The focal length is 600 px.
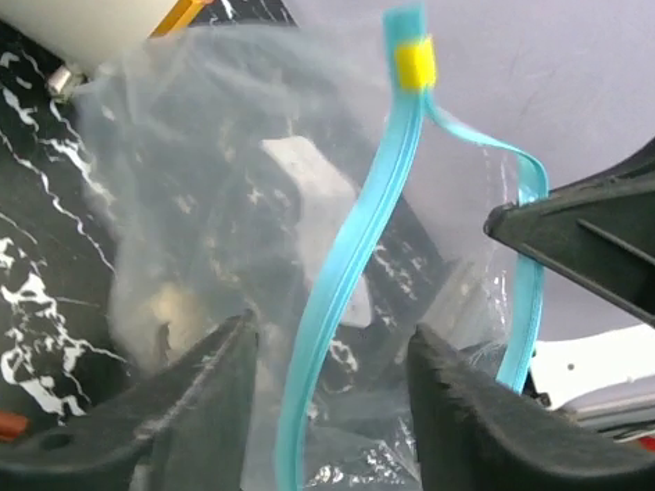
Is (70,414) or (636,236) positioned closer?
(636,236)

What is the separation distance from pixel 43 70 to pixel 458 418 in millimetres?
478

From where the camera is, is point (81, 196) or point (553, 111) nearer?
point (81, 196)

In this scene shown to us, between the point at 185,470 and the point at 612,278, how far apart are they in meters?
0.226

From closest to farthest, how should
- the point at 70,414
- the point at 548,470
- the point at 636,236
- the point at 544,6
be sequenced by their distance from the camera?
1. the point at 548,470
2. the point at 636,236
3. the point at 70,414
4. the point at 544,6

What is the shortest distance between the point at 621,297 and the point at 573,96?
1.649 ft

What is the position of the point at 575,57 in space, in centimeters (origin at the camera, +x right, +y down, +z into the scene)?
(28.1, -21.3, 67.5)

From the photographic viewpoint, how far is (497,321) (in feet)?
0.951

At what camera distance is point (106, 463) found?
0.200ft

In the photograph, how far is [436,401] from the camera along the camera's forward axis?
0.345ft

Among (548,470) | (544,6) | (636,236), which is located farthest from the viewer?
(544,6)

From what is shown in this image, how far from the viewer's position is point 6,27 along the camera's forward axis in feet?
1.502

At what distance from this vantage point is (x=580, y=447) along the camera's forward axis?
70mm

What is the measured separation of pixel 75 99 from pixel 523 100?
50.4cm

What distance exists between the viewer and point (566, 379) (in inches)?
20.79

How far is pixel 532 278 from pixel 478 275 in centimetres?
3.3

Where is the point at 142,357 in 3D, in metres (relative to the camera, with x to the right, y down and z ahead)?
(-0.134, 0.081, 0.435)

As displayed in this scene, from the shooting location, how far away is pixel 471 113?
0.758 metres

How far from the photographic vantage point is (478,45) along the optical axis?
720mm

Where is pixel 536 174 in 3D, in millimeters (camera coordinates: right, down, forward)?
(91, -31, 260)

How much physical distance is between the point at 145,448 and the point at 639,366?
1.795 feet

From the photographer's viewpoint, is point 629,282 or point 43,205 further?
point 43,205

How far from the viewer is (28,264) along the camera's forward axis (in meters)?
0.403
